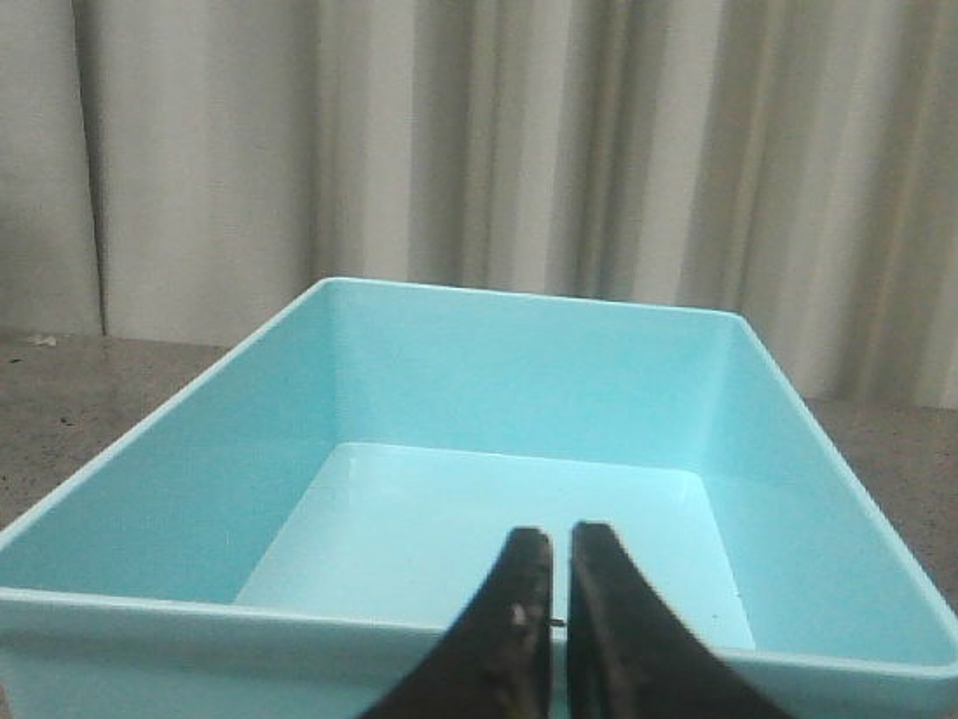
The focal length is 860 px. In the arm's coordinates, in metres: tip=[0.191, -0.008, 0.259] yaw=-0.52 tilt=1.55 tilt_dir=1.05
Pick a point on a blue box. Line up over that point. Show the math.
Blue box: at (526, 402)
Spot straight below the gripper: below the image
Offset right in the image ≈ 0.004 m
Offset up in the image ≈ 0.369 m
Image right, in the arm's axes = (cos(yaw), sin(yaw)) = (cos(-0.52), sin(-0.52)) = (0.868, -0.497)
Image up, in the arm's axes = (-sin(yaw), cos(yaw)) = (0.497, 0.868)
Move = offset right × image right + offset up × image up = 0.004 × (0.868, -0.497) + 0.369 × (0.497, 0.868) = (0.187, 0.318) m
Target = tip + move = (0.191, -0.008) + (0.187, 0.318) = (0.378, 0.310) m
Distance to move = √(0.187² + 0.318²) = 0.369 m
Lined up already (within 0.02 m)? 0.369 ≥ 0.02, so no
